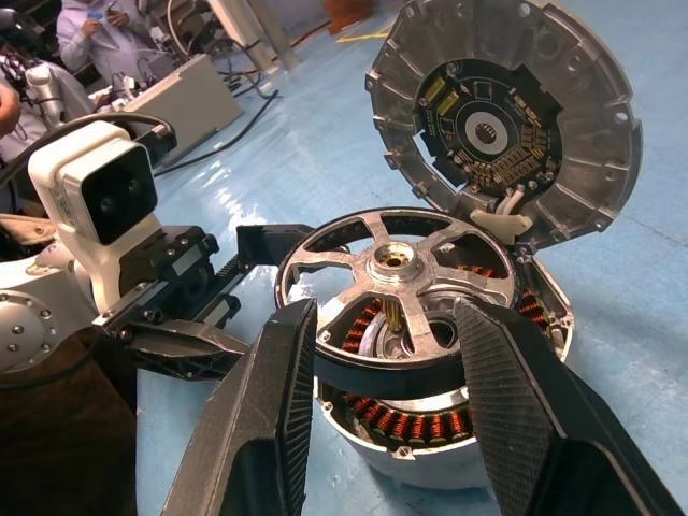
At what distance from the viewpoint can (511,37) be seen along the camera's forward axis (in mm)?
110

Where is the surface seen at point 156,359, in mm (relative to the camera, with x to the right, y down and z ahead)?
(-77, 42, 179)

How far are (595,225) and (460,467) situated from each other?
0.272ft

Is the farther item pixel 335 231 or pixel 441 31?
pixel 335 231

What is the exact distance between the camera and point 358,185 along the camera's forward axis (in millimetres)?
341

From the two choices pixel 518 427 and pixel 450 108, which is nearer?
pixel 518 427

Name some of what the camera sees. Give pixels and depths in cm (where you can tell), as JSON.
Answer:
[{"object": "spoked rotor", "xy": [399, 261], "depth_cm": 14.6}, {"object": "person", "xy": [97, 32]}]

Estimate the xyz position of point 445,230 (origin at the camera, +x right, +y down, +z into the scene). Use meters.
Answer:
(0.041, -0.011, 0.162)

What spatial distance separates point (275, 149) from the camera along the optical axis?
514mm

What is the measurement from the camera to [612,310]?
0.163 m

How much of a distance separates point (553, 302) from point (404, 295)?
0.053m

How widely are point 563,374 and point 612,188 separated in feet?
0.245

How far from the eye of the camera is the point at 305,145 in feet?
1.548

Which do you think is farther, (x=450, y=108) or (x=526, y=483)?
(x=450, y=108)

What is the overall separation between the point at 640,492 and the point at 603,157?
9.0cm

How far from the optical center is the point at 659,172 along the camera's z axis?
20.3cm

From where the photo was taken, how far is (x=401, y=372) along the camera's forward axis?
0.119 metres

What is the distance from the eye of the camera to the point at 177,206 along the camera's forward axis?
1.778 ft
